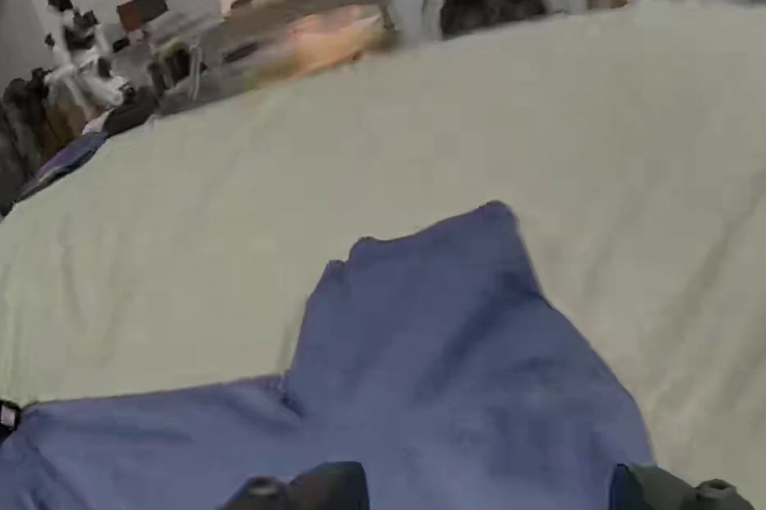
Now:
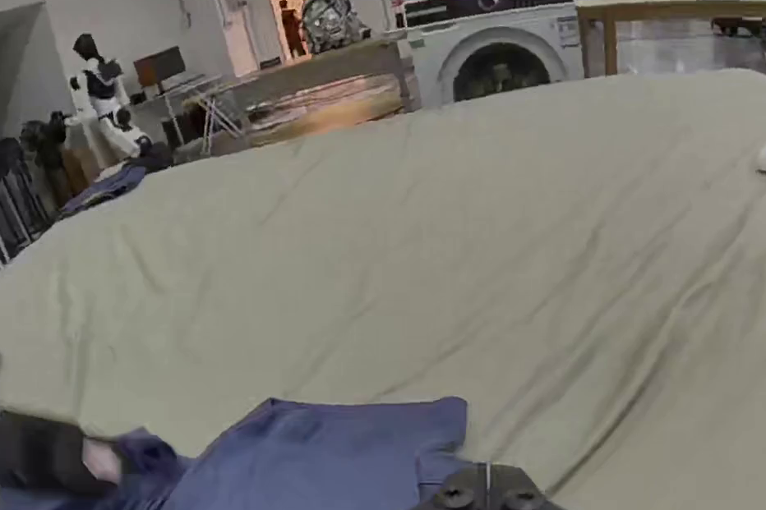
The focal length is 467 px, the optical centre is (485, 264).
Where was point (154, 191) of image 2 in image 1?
[104, 169]
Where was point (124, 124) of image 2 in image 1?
[105, 74]
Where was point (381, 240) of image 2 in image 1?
[311, 263]
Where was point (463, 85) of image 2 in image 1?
[451, 16]
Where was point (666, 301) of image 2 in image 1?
[693, 418]
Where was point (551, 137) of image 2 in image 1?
[543, 97]
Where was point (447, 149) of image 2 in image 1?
[412, 114]
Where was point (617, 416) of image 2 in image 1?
out of view
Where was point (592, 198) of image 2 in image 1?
[594, 205]
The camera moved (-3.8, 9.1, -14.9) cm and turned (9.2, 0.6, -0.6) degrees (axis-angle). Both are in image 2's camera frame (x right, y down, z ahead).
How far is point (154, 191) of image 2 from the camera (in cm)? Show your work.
In image 1: (104, 169)
Lens distortion: too large to triangulate
Depth by eye: about 99.9 cm
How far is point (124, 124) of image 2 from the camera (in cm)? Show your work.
In image 1: (105, 74)
Lens distortion: too large to triangulate
Depth by eye: about 318.3 cm
